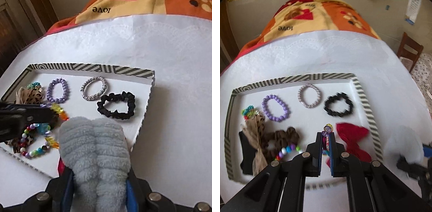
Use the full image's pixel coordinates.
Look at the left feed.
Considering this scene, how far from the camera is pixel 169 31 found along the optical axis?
33.1 centimetres

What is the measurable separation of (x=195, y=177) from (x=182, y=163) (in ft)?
0.099

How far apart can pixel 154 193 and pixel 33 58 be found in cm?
49.2

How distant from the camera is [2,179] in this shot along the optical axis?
0.241 metres

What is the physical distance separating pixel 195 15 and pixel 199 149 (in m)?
0.325

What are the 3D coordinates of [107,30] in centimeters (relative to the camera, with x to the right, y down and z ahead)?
(0.6, -19.5, 38.9)

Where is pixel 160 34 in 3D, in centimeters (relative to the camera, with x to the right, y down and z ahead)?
(12.6, -16.5, 33.5)

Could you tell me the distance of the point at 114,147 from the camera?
104mm

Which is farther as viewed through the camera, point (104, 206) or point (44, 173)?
point (44, 173)

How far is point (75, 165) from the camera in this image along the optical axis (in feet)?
0.327

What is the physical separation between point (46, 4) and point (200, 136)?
0.855m

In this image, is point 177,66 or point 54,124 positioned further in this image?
point 177,66

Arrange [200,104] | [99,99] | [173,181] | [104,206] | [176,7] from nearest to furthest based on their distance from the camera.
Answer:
[104,206]
[173,181]
[200,104]
[99,99]
[176,7]

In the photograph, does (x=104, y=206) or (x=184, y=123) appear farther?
(x=184, y=123)

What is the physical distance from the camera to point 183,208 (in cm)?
6.7

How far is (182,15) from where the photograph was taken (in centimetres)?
33.0

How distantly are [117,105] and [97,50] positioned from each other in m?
0.161

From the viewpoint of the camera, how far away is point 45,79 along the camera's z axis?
39.6cm

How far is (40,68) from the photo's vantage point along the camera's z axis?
405 millimetres

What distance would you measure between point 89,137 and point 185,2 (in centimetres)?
46.0

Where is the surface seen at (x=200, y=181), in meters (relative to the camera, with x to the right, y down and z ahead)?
(0.133, 0.099, 0.180)

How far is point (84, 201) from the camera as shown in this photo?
0.088 m

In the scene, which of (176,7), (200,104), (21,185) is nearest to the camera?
(21,185)
